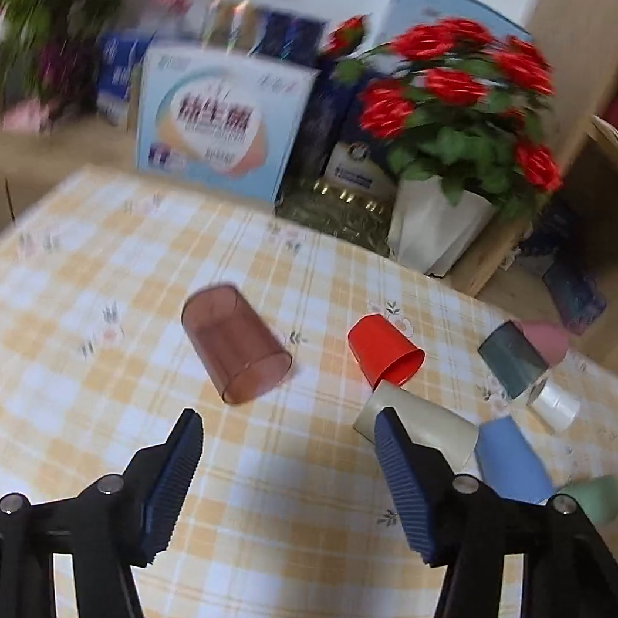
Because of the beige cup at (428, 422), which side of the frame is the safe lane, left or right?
left
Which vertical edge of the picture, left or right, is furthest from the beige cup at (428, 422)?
left
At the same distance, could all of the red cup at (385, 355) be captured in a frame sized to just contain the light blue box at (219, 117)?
yes
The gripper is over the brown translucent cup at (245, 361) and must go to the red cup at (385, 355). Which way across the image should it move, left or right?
right
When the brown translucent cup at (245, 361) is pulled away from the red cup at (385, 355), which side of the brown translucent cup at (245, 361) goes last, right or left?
right
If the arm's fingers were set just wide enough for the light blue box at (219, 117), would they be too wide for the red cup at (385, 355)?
yes
